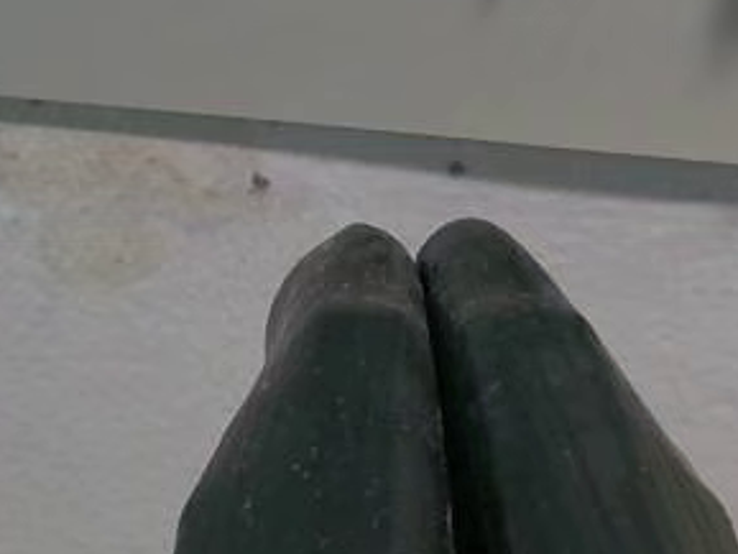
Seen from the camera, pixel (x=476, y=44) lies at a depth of 26.4 centimetres.
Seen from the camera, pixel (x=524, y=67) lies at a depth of 26.4 centimetres.
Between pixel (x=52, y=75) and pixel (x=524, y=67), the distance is 13.5 centimetres.
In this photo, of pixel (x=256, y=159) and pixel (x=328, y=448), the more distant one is pixel (x=256, y=159).
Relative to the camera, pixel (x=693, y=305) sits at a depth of 28.6 centimetres.
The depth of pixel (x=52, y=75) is 29.3 centimetres.
